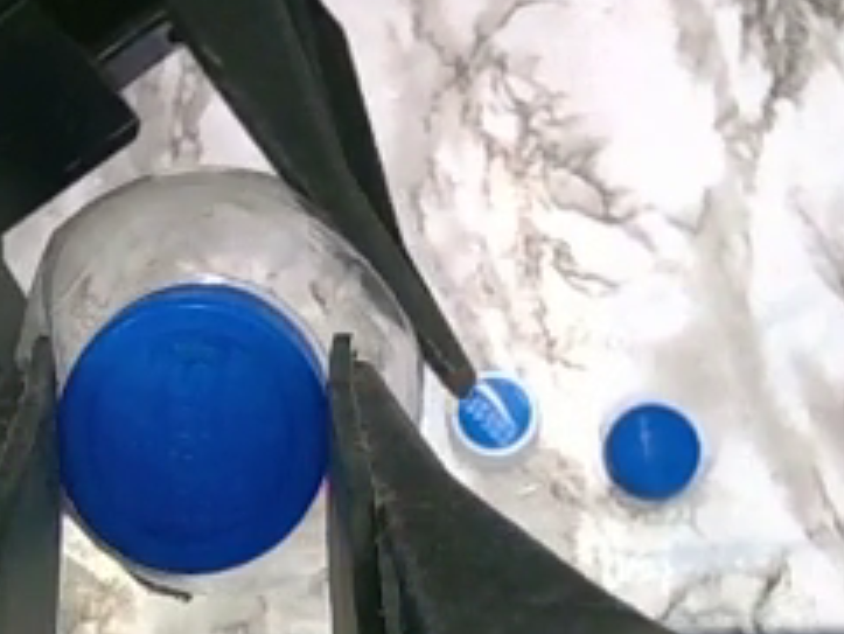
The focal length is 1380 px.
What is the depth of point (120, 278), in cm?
19.2
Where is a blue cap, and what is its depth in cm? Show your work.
Position in the image: (197, 394)
Endpoints: (194, 288), (194, 572)
Apparent span = 572 - 288 = 284 px
Physical span ≈ 2.9 cm
Depth = focal length × physical span / apparent span = 1380 × 2.9 / 284 = 14.1 cm
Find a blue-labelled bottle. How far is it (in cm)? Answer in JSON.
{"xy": [190, 299], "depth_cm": 14.5}
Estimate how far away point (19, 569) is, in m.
0.097
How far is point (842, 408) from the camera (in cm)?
45.4
